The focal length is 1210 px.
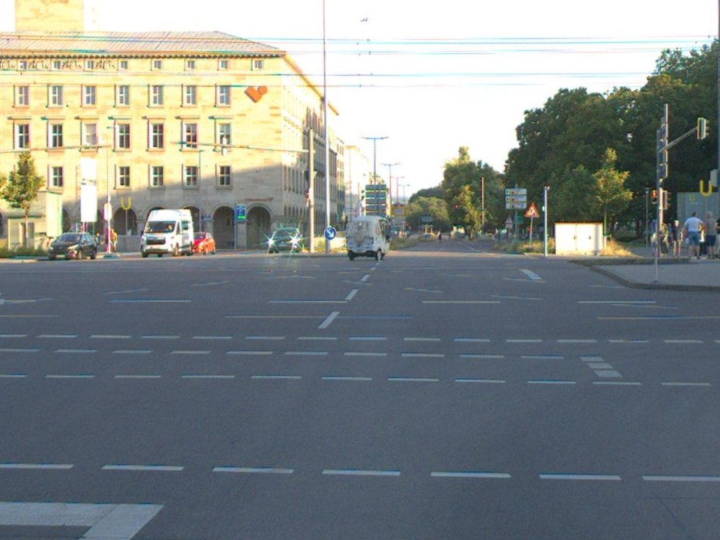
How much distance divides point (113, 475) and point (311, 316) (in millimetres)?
12247

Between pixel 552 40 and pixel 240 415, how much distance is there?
90.8ft

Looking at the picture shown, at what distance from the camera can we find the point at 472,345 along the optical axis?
610 inches

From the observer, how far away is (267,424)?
31.6ft

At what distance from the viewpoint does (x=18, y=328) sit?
1827cm

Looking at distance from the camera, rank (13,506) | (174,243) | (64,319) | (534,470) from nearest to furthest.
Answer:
(13,506)
(534,470)
(64,319)
(174,243)

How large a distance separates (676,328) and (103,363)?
8365 millimetres

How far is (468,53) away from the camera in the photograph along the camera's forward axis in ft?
126

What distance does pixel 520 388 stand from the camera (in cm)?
1165

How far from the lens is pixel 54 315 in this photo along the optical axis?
66.5 ft

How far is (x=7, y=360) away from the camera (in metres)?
14.0

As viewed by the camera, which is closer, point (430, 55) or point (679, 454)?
point (679, 454)

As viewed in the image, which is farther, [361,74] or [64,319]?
[361,74]

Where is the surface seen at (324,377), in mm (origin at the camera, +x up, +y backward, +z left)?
(-1034, -12356, 353)

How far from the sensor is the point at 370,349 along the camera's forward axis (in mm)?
15035

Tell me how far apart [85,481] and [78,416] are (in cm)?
260

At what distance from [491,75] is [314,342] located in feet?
70.8

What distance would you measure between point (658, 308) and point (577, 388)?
9.59 metres

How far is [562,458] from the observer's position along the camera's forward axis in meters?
8.32

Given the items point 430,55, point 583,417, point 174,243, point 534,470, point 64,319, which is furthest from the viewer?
point 174,243

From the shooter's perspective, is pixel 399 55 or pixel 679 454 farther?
pixel 399 55

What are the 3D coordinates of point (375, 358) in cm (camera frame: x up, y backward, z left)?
(-97, -1411, -19)

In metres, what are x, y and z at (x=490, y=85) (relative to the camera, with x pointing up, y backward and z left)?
(5.68, -38.78, -4.22)
